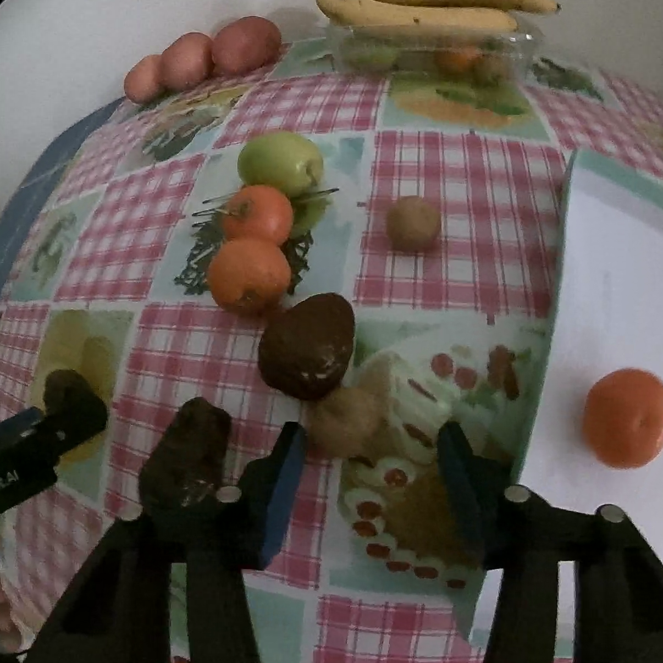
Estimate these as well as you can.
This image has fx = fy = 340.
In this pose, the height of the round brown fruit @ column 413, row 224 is 0.8 inches.
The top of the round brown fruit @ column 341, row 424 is 0.8 inches above the work surface.
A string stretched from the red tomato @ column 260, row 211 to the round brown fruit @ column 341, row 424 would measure 3.9 inches.
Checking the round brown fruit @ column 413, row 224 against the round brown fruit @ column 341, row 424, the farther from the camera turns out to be the round brown fruit @ column 413, row 224.
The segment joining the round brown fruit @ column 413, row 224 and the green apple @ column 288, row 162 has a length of 2.8 inches.
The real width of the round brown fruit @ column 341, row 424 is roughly 0.9 inches.
